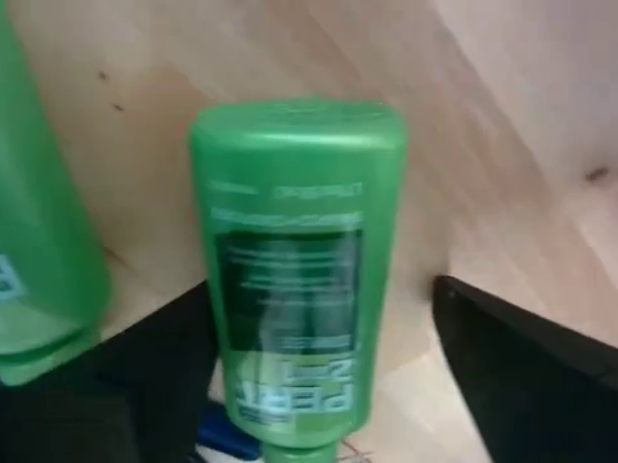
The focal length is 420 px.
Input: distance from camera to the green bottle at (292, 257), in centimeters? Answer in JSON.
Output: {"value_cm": 7.4}
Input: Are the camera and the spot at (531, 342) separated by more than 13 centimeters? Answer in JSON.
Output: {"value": false}
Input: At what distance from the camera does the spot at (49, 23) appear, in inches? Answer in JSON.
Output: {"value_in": 2.9}
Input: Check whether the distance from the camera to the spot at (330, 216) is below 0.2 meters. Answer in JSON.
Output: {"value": true}
